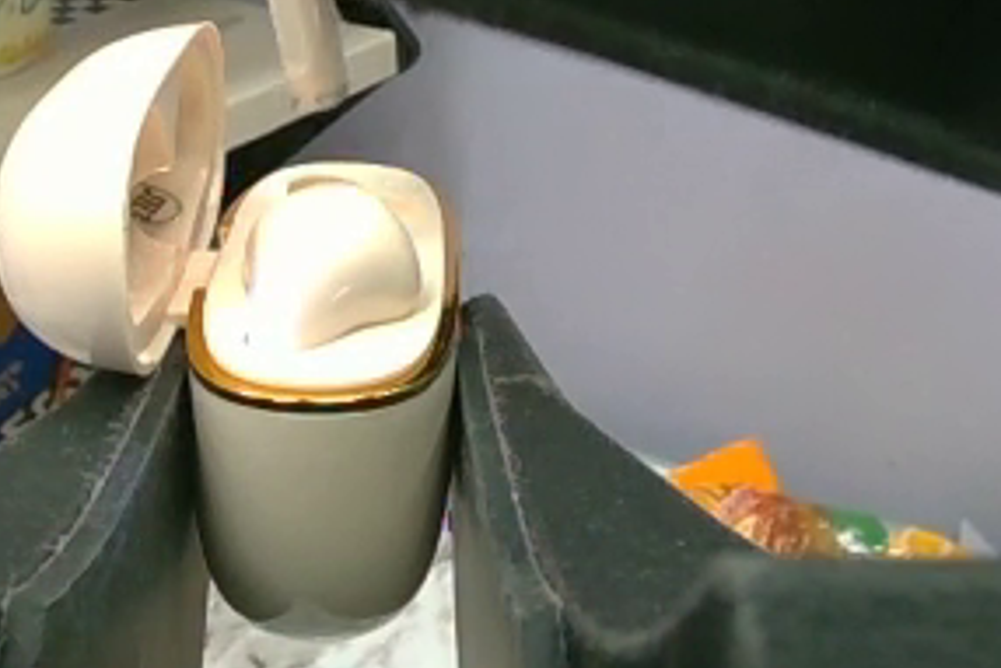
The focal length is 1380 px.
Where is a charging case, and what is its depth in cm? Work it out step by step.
Location: (320, 313)
Edge pixels: (85, 63), (436, 539)
Span in the image = sqrt((436 - 85)**2 + (539 - 63)**2) = 591 px
Actual span ~ 5.1 cm
Distance = focal length * actual span / span in the image = 1380 * 5.1 / 591 = 11.9 cm
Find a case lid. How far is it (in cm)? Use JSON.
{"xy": [110, 183], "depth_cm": 10.7}
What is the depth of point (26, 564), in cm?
7.9
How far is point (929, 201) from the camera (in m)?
0.686
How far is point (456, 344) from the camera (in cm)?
12.4
